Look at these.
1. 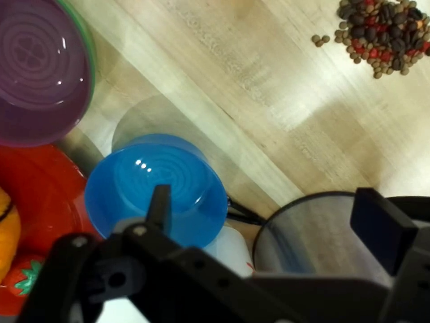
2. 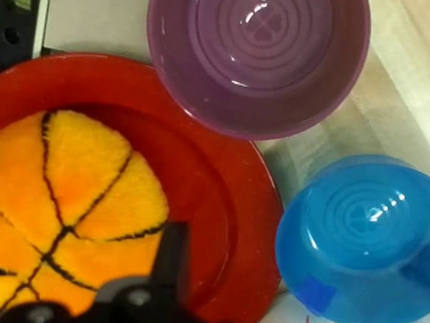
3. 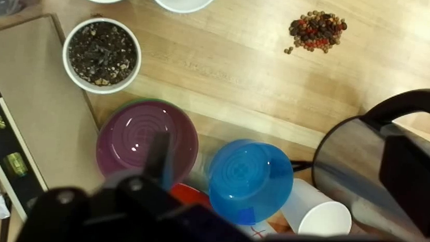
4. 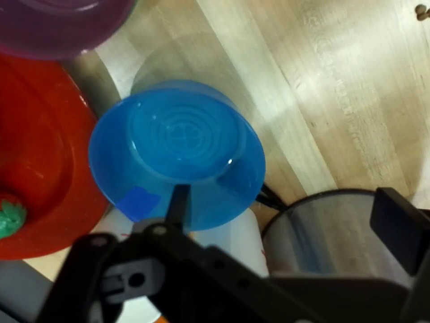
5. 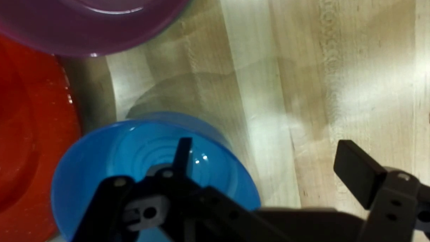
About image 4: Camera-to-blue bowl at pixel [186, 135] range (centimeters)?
26.4 cm

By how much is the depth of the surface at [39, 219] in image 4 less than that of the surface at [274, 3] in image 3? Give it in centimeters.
17.1 cm

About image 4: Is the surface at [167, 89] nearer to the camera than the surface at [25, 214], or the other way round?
the surface at [167, 89]

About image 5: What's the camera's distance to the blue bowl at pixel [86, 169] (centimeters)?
16.8 cm

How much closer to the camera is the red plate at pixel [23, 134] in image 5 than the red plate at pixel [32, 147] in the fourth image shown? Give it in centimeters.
9.0 cm

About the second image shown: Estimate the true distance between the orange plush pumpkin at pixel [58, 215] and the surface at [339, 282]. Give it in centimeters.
20.3 cm

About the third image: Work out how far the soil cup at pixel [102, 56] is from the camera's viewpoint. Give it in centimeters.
41.7 cm

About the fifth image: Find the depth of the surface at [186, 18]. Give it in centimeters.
15.5 cm

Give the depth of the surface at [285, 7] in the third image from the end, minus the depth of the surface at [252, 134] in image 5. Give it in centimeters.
31.4 cm

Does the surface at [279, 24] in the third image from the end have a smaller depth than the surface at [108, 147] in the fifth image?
no

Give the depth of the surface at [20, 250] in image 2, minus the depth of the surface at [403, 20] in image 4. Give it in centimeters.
10.5 cm

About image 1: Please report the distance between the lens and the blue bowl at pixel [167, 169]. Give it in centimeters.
31.1 cm

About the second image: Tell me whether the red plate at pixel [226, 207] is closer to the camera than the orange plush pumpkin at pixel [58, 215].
no

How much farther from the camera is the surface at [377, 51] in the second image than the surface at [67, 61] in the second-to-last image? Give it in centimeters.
9.7 cm

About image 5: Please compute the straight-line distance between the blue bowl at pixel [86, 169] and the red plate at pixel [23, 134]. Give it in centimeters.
6.2 cm

